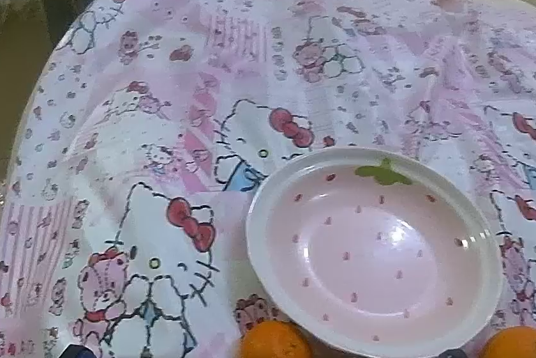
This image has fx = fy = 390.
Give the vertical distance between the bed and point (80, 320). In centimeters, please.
0.0
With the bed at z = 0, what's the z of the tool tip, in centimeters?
9.7
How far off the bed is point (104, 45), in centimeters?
2.5
